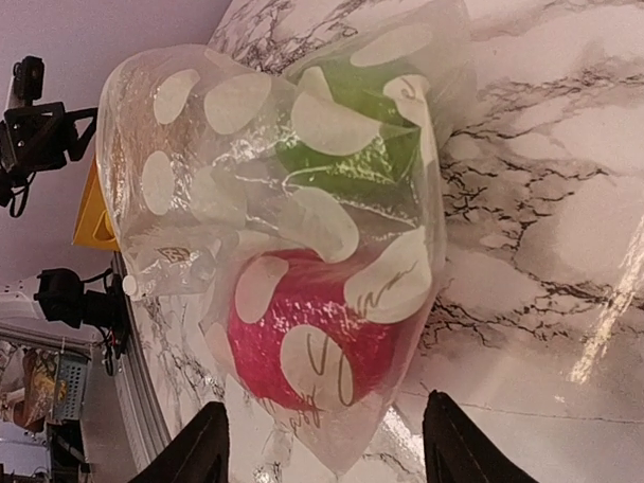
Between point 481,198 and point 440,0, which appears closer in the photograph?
point 481,198

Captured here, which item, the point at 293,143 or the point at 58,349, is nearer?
the point at 293,143

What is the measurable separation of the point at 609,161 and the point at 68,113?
1.661 feet

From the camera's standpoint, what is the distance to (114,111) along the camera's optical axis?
165 mm

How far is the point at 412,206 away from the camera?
0.322 ft

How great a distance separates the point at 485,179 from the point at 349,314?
0.102 m

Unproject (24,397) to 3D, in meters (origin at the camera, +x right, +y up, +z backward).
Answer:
(-0.870, -0.465, -0.755)

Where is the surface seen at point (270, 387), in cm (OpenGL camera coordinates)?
(-1.7, -5.0, -11.7)

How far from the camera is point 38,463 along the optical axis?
7.600 ft

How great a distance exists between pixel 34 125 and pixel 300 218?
37.6 cm

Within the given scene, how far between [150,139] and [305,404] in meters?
0.129

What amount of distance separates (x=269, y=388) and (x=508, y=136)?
148 mm

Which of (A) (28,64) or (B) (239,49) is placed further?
(B) (239,49)

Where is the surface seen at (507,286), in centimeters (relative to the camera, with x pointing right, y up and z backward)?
(7.7, -1.9, -13.7)

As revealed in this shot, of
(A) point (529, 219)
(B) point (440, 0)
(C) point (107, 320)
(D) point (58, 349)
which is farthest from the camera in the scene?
(D) point (58, 349)

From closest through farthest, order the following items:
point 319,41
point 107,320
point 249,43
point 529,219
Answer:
1. point 529,219
2. point 319,41
3. point 249,43
4. point 107,320

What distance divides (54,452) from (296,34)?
13.471 feet

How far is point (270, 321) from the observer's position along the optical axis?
115mm

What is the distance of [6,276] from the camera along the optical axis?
0.591m

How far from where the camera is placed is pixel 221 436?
0.278ft

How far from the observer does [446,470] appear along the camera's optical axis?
7.8cm

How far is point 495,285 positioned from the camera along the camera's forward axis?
0.141 metres

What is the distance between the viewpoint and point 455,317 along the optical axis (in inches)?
5.94
